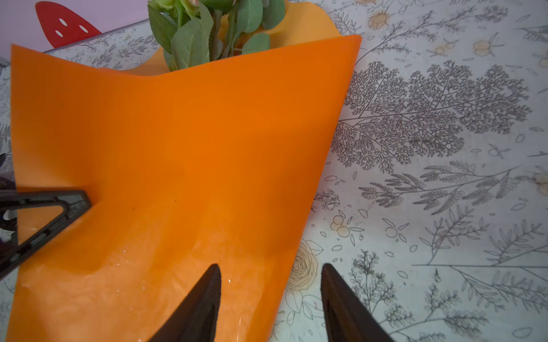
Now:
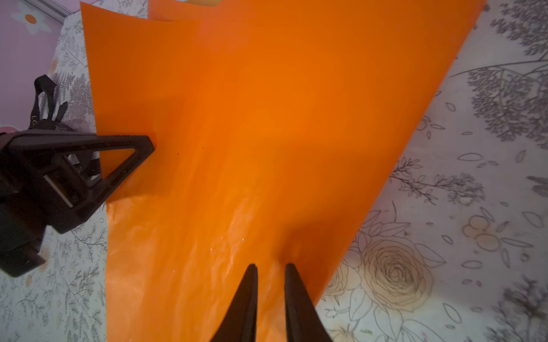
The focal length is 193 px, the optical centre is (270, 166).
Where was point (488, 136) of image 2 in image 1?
[339, 164]
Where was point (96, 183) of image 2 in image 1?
moved
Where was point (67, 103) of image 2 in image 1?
[5, 155]
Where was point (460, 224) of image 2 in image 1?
[329, 223]
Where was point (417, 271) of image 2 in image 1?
[308, 259]
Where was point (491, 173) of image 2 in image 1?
[342, 187]
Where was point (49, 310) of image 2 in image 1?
out of view
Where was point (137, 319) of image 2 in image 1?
out of view
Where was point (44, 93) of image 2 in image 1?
out of view
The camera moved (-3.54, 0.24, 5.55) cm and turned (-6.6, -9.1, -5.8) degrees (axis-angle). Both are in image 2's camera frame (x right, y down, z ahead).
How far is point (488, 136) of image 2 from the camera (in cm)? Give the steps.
In image 1: (339, 164)
Lens distortion: small
With the camera's turn undone = (339, 164) rotated by (6.6, 9.1, 5.8) degrees = (378, 150)
Parallax in x = 378 − 488 = -110 px
Pixels from centre = 378 − 270 = 108 px
Depth = (focal length × move right − pixels from centre × move ahead) ÷ parallax = (193 × (-3.54) − 108 × 5.55) ÷ (-110) = (-683.22 − 599.4) ÷ (-110) = -1282.62 ÷ (-110) = 11.7 cm
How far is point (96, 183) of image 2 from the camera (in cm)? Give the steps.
In image 1: it moved, so can't triangulate
Depth ≈ 16.7 cm
